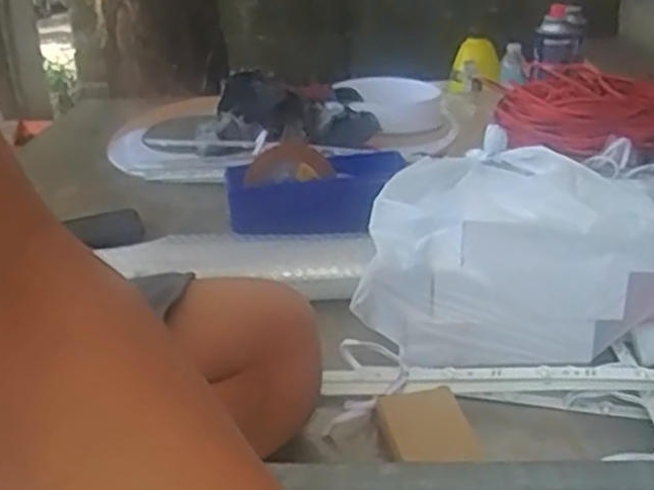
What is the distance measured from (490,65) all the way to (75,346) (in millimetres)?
1719

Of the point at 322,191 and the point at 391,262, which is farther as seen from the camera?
the point at 322,191

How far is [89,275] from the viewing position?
25.4cm

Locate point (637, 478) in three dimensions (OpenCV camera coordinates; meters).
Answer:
(0.107, 0.081, 0.268)

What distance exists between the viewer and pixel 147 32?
2.087m

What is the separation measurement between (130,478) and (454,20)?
1.811m

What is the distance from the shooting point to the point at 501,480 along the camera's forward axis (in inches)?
10.62

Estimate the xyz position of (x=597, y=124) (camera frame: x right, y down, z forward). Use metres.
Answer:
(0.382, -0.171, 1.097)

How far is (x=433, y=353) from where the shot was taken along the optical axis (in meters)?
0.690

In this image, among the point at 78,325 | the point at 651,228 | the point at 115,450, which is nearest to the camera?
the point at 115,450

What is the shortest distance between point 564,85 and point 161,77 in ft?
4.238

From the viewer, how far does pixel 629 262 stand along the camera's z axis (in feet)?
2.092

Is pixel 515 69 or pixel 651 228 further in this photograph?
pixel 515 69

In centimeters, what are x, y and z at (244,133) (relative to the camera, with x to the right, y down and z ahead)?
(-12.5, -17.2, 121.6)

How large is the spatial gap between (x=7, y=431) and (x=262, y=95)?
1148mm

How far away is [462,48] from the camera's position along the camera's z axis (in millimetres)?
1848

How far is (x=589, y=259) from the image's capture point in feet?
2.090

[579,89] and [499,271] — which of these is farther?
[579,89]

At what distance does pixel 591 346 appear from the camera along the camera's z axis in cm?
67.3

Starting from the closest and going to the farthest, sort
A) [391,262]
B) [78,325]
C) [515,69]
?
[78,325] < [391,262] < [515,69]

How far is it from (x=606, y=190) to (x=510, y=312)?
0.132 meters

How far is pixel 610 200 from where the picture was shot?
0.637m

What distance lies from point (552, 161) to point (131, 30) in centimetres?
163.1
